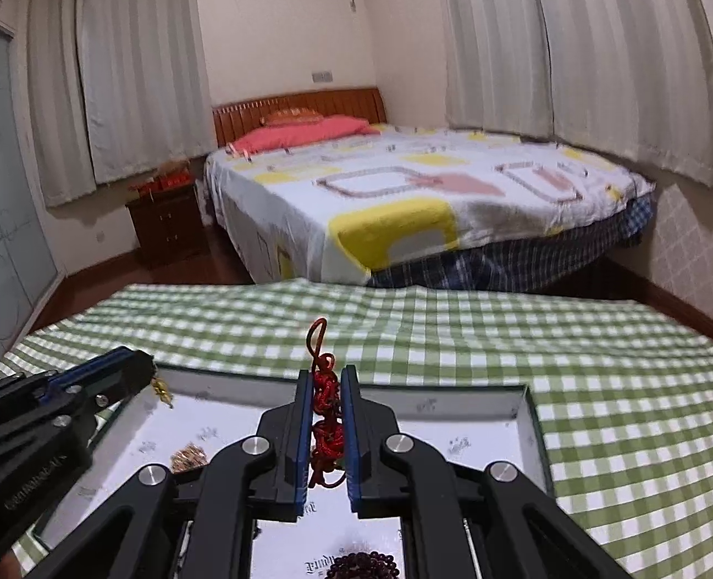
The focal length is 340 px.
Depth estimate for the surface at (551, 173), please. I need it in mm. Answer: Around 861 mm.
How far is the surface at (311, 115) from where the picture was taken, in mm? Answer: Its depth is about 2009 mm.
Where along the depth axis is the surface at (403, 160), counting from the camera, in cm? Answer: Its depth is about 93.2 cm.
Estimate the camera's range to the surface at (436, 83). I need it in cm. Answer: I'd estimate 196.0 cm.
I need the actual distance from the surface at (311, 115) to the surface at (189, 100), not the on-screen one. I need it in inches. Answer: It's about 33.6 in.
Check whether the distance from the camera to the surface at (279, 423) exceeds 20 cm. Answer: no
